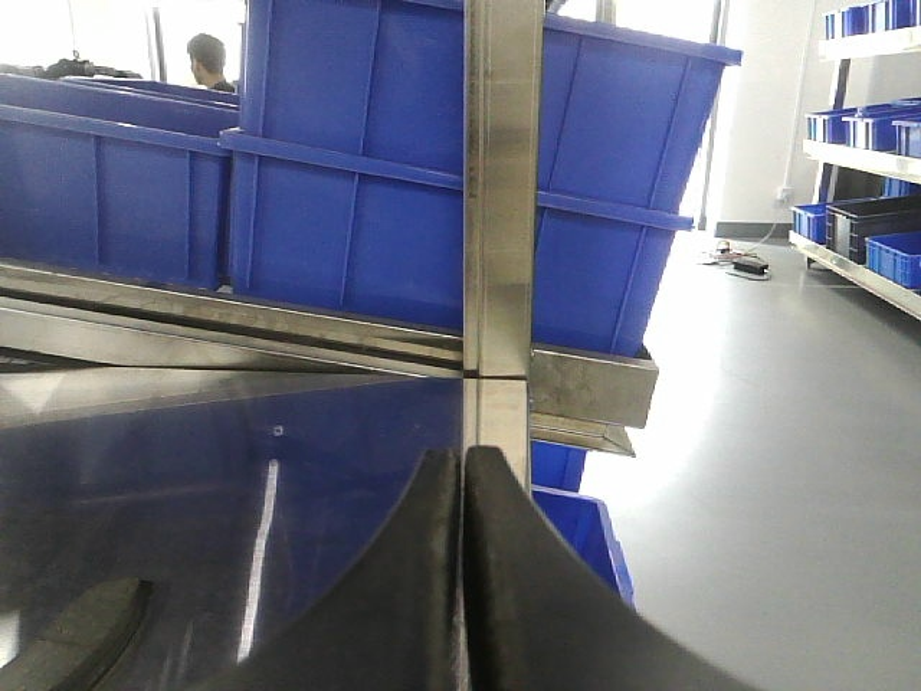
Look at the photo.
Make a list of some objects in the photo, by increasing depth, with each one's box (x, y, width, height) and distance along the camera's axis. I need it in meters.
- metal post: [463, 0, 81, 485]; 0.593 m
- blue plastic bin: [240, 0, 501, 212]; 0.700 m
- blue plastic bin: [222, 131, 470, 226]; 0.746 m
- blue plastic bin: [0, 79, 230, 209]; 0.775 m
- blue plastic bin: [532, 487, 101, 119]; 1.289 m

